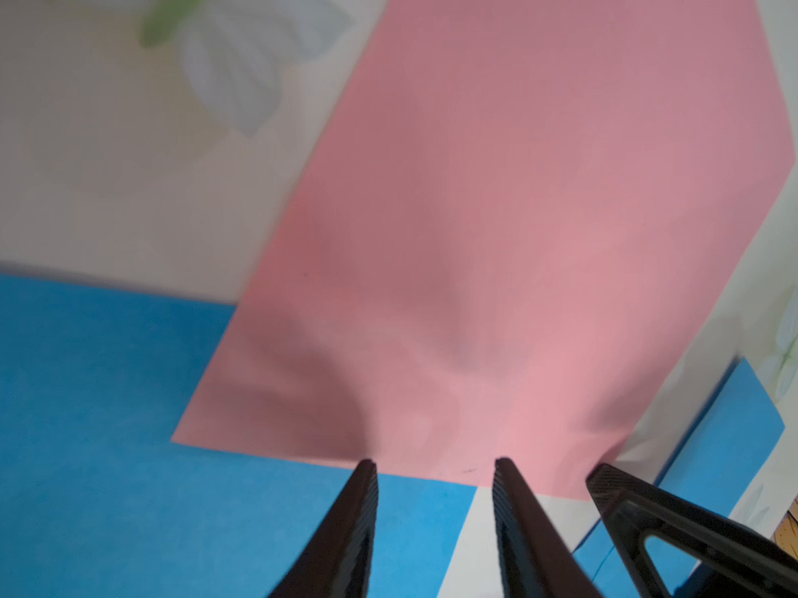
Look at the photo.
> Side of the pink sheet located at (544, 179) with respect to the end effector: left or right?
The pink sheet located at (544, 179)? right.
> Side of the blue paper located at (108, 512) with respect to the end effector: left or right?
The blue paper located at (108, 512)? left.
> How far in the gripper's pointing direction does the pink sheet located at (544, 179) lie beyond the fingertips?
3.8 cm or so.
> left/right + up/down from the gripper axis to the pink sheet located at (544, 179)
It's 3.0 cm to the right and 7.1 cm up.
